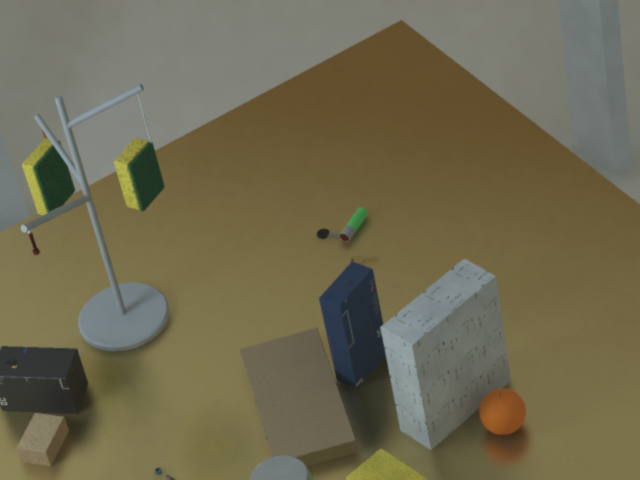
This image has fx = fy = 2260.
> If I'm looking through this camera, how far away is the sponge at (139, 174) in meters?
3.28
> Is the box at (446, 353) out past 1 metre from the camera?
Yep.
> Length of the straight line joining the surface at (13, 347) and the surface at (428, 382) in meters?
0.67
